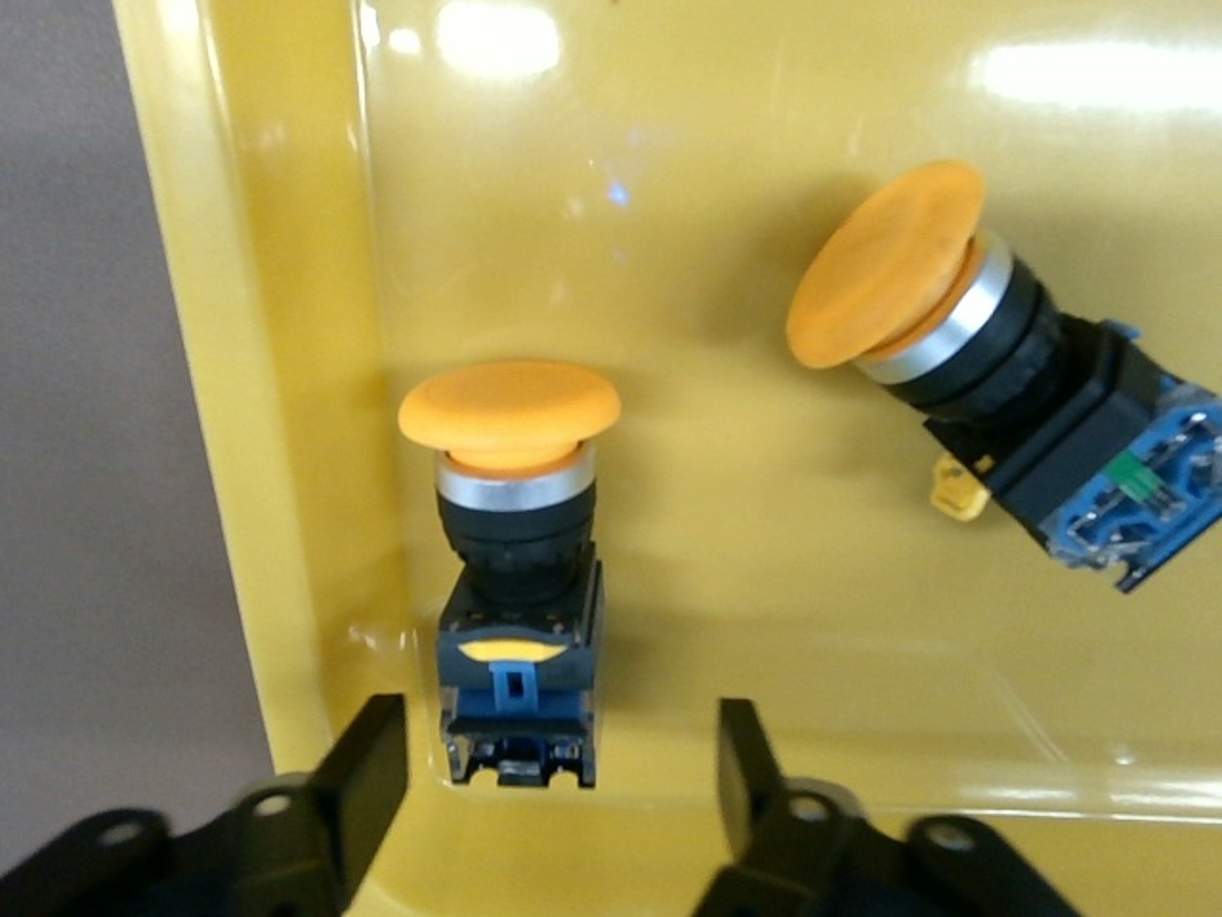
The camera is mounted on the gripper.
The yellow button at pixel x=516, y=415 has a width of four centimetres.
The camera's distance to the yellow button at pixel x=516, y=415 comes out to twelve centimetres.
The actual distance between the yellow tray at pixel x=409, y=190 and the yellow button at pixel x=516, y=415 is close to five centimetres.
